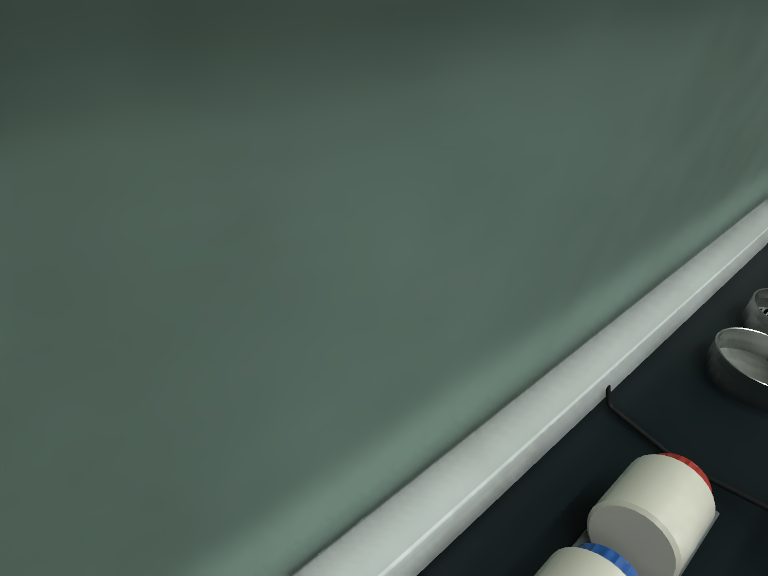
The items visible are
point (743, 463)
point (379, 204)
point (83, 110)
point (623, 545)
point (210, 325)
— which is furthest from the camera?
point (743, 463)

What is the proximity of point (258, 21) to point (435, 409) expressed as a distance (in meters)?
0.449

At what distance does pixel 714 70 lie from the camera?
77.2cm

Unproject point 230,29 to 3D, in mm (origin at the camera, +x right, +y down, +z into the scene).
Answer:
(-62, -104, 271)

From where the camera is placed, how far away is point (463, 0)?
37.2cm

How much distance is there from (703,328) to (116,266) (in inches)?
43.57

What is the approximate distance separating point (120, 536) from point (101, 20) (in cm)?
28.4

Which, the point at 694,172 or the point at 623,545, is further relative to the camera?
the point at 694,172

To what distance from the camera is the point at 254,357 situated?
393 mm

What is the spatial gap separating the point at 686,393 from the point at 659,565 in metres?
0.397

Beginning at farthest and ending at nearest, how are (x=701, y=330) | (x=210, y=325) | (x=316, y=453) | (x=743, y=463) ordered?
(x=701, y=330), (x=743, y=463), (x=316, y=453), (x=210, y=325)

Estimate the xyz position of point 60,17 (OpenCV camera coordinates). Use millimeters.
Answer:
(-106, -89, 221)

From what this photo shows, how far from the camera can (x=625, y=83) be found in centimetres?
59.9

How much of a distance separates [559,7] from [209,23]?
0.910ft

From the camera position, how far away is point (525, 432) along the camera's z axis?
776mm

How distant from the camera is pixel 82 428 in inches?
12.59

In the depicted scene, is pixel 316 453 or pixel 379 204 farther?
pixel 316 453

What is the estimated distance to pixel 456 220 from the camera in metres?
0.493

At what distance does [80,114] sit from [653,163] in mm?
684

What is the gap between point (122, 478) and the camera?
360 millimetres

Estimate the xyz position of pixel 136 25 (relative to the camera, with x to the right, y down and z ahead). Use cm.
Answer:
(-8.9, -9.4, 24.1)

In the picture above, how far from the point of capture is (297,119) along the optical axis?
32.3 cm

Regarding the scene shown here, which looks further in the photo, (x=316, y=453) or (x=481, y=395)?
(x=481, y=395)
